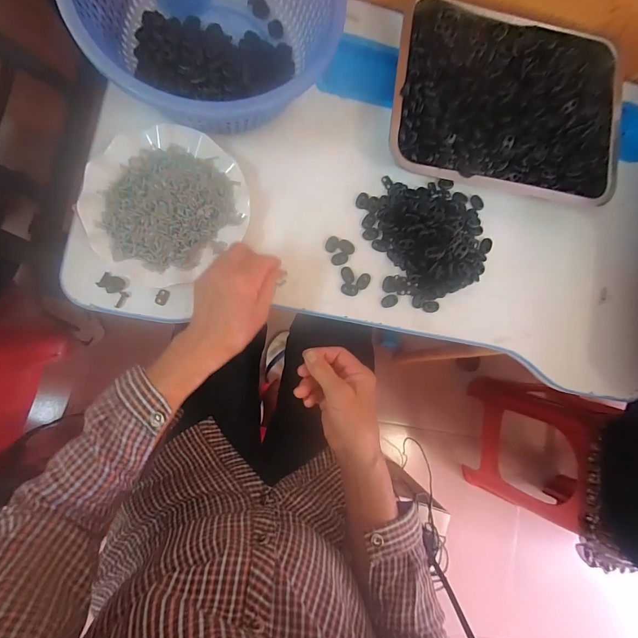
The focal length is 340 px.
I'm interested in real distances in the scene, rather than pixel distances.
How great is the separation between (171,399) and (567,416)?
0.881 m

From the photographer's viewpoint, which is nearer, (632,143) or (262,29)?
(262,29)

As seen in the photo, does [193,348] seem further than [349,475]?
No

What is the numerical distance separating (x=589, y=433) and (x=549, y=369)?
0.425 metres

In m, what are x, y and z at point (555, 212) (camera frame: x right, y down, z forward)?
(0.321, -0.146, 0.479)

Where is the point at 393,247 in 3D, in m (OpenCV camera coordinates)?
(0.096, -0.094, 0.449)

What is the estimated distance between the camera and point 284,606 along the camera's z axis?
0.290 metres

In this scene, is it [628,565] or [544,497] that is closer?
[628,565]

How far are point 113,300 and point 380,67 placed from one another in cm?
47.3

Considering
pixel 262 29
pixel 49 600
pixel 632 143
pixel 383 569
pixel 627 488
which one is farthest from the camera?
pixel 627 488

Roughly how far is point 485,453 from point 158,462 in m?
0.937

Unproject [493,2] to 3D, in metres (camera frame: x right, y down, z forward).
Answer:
(0.228, -0.416, 0.445)

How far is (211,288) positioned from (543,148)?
18.31 inches

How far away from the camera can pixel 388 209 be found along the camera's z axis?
17.69 inches

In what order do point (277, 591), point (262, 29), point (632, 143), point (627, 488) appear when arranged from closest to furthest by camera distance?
point (277, 591) < point (262, 29) < point (632, 143) < point (627, 488)

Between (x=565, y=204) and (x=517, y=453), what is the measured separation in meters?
1.075

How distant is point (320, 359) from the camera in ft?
1.315

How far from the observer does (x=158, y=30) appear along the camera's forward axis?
40.3 centimetres

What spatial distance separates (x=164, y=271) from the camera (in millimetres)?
386

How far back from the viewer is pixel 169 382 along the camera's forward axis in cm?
32.1

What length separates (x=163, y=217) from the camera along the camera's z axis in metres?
0.371

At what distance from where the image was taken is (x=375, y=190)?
453mm

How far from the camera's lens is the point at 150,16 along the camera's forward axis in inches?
15.96
